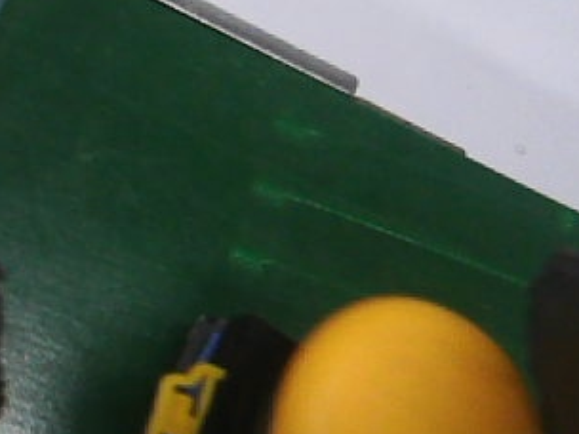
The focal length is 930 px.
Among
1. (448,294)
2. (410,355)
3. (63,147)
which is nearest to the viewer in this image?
(410,355)

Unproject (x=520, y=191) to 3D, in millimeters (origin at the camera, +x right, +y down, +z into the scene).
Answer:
(55, -6, 225)

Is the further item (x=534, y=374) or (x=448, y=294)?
(x=448, y=294)

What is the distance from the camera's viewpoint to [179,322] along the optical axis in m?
0.187

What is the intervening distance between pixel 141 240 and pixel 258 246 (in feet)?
0.081

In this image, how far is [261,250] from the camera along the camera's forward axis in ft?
0.643

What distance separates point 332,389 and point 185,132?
3.48 inches

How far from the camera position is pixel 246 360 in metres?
0.165

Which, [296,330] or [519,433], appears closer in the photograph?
[519,433]

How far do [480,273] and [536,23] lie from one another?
150mm

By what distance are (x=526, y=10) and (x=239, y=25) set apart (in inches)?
6.49

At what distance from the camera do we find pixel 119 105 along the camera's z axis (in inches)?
7.43

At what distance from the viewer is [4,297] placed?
0.174 metres

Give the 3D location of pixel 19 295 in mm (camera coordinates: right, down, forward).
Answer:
(-50, 14, 175)

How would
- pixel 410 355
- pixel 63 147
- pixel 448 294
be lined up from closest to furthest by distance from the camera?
pixel 410 355 → pixel 63 147 → pixel 448 294

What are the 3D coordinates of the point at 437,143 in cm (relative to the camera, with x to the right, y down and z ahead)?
(3.5, -1.7, 21.8)

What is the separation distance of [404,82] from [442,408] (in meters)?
0.196

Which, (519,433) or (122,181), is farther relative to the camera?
(122,181)

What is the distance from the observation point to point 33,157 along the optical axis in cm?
18.0

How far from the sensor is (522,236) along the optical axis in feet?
0.731

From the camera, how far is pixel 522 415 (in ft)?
0.415

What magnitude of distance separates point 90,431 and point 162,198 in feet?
0.150

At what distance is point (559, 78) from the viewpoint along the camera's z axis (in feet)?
1.090
